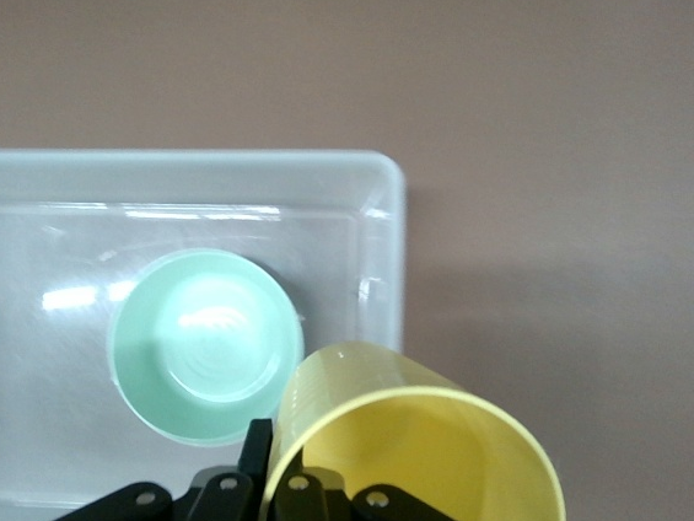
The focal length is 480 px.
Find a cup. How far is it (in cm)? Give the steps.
Pixel: (206, 345)
Edges: (161, 433), (245, 260)
Span in pixels = sqrt((245 - 161)**2 + (433 - 260)**2) = 192 px
Physical span ~ 12.7 cm
Depth = focal length * physical span / span in pixels = 480 * 12.7 / 192 = 31.8 cm
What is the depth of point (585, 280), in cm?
33.3
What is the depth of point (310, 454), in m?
0.193
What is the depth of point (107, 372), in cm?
34.2
